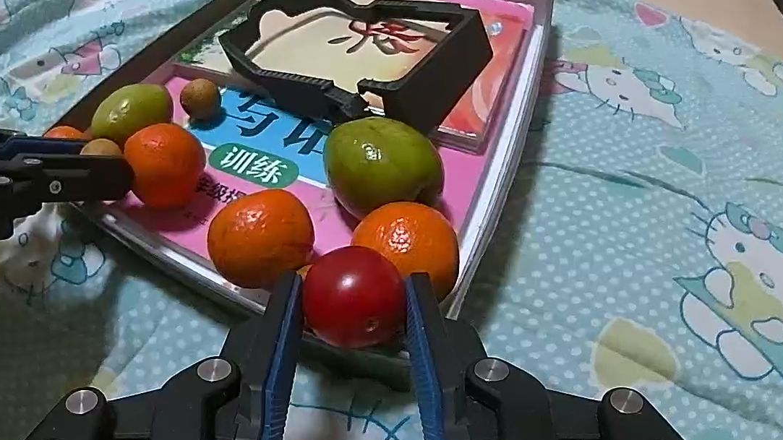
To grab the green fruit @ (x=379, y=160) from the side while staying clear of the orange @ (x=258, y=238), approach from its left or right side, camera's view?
right
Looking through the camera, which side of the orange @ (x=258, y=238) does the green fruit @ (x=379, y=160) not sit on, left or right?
left
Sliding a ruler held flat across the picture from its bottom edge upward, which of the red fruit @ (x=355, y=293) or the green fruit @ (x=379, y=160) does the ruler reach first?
the red fruit
